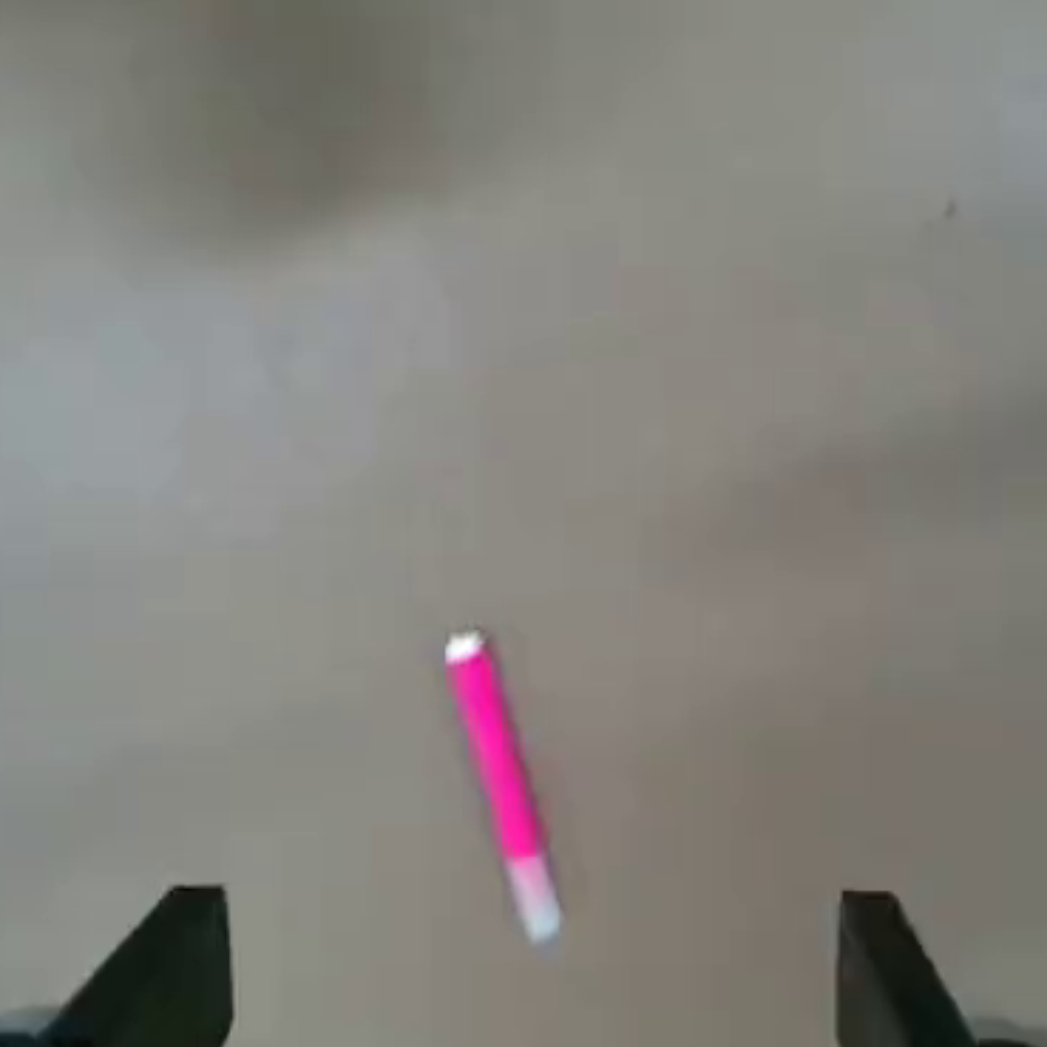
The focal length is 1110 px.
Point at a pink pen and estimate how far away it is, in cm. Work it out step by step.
Location: (503, 781)
Endpoints: (463, 634), (547, 941)
Apparent size = √((547 - 463)² + (941 - 634)²) = 318 px
True size ≈ 13.7 cm
Depth = focal length · true size / apparent size = 1110 · 13.7 / 318 = 47.8 cm
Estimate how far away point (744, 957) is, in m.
0.474
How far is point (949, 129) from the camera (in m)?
0.400
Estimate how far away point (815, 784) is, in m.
0.456
